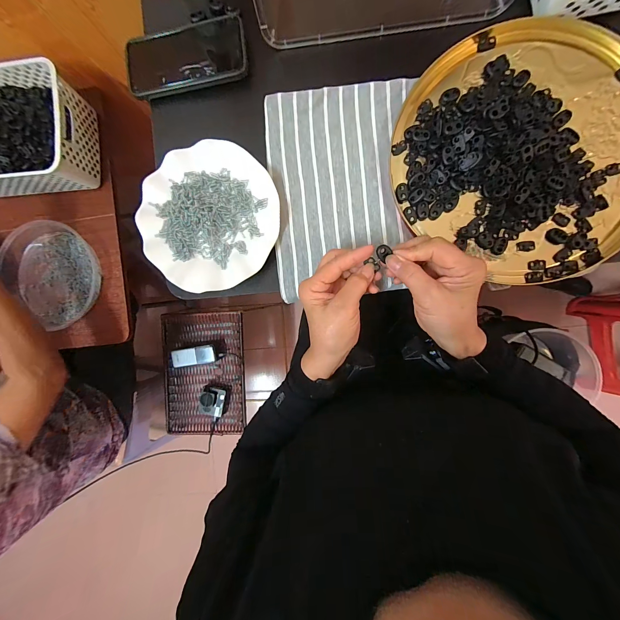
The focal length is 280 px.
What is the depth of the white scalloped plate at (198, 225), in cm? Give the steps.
Edges: (207, 138), (207, 292)
Real size ≈ 20.0 cm
Apparent size = 292 - 138 = 154 px
Distance = focal length · real size / apparent size = 280 · 20.0 / 154 = 36.4 cm
